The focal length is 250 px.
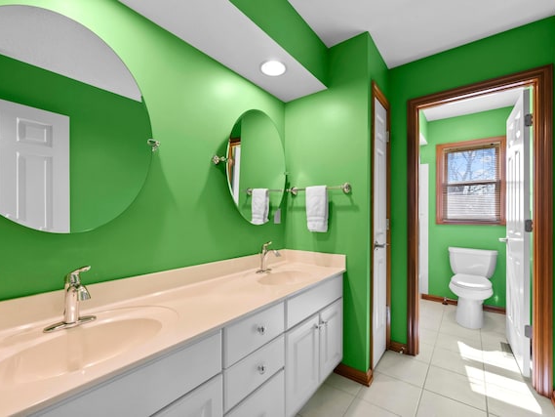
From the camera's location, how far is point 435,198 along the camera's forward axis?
3245mm

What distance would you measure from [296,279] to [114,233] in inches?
41.7

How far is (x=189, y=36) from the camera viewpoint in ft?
4.42

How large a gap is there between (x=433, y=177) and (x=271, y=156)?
250 cm

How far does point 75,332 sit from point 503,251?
148 inches

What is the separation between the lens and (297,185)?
2.02 metres

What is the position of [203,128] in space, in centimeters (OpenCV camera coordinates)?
(-42, -46, 146)

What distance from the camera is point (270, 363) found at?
3.74 feet

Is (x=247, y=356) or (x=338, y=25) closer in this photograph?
(x=247, y=356)

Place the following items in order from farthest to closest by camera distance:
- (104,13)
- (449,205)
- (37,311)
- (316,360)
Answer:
(449,205), (316,360), (104,13), (37,311)

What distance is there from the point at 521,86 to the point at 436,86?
52 centimetres

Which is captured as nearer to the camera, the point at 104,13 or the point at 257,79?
the point at 104,13

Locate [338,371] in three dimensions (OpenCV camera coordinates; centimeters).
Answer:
(44, 116, 178)

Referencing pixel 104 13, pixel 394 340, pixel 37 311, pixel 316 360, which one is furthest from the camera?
pixel 394 340

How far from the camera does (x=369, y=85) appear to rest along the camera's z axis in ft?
5.57

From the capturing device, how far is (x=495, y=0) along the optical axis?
4.78 feet

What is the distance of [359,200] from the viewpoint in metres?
1.71

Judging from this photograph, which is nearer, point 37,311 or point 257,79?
point 37,311

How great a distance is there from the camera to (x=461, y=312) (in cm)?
252

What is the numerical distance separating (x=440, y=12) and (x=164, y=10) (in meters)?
1.62

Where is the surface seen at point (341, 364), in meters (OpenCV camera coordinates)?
(0.46, 1.11, 1.77)

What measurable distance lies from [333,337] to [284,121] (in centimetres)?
167

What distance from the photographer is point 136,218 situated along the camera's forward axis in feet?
3.82
